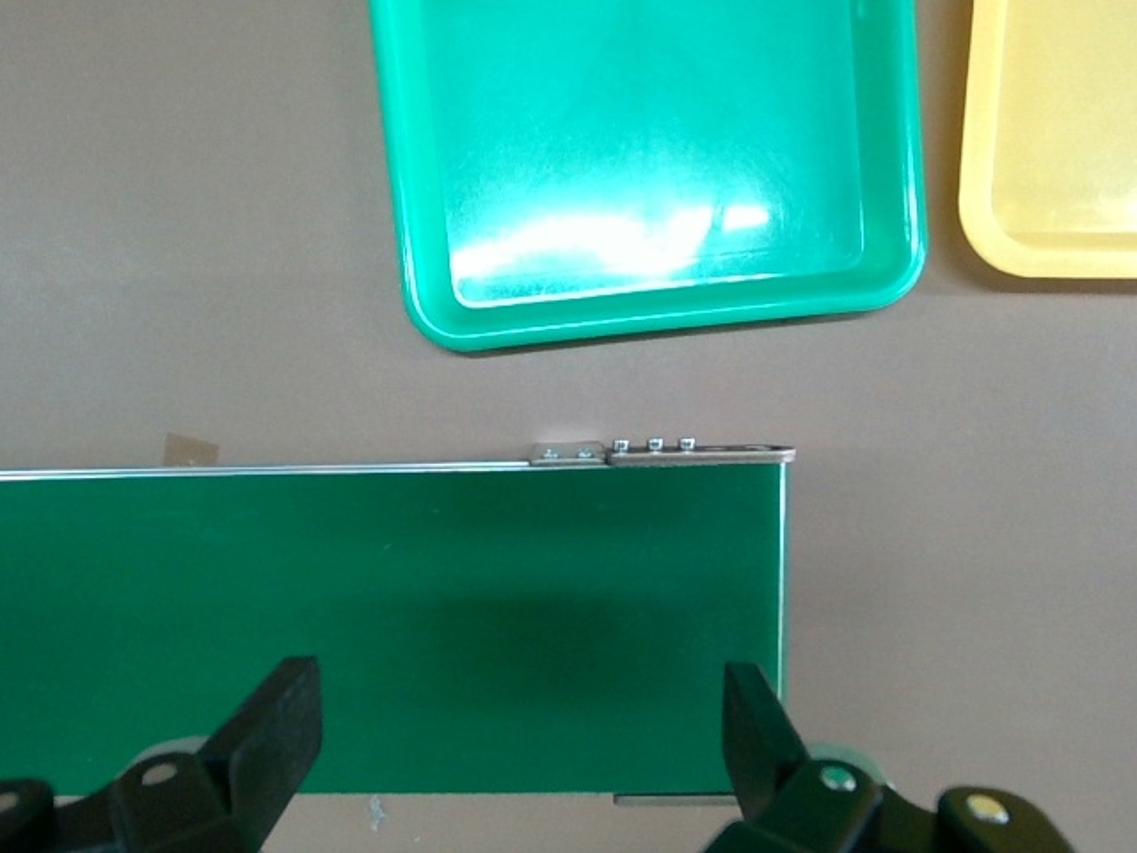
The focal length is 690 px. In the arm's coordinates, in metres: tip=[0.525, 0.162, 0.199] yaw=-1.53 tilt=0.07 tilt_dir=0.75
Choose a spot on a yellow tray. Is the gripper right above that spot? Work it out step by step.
Yellow tray: pixel (1056, 143)
Spot straight below the gripper: (558, 546)
Error right in the image ≈ 0.247 m
Error up in the image ≈ 0.186 m
Image right, in the arm's axes = (cos(yaw), sin(yaw)) = (cos(-1.53), sin(-1.53)) = (0.041, -0.999)
Image up, in the arm's axes = (-sin(yaw), cos(yaw)) = (0.999, 0.041)
Move = error right × image right + error up × image up = 0.247 × (0.041, -0.999) + 0.186 × (0.999, 0.041) = (0.196, -0.239) m
Goal = tip + move = (0.525, 0.162) + (0.196, -0.239) = (0.721, -0.077) m
Length of the move = √(0.196² + (-0.239)²) = 0.309 m
Lined up (within 0.02 m)? 0.309 ≥ 0.02, so no
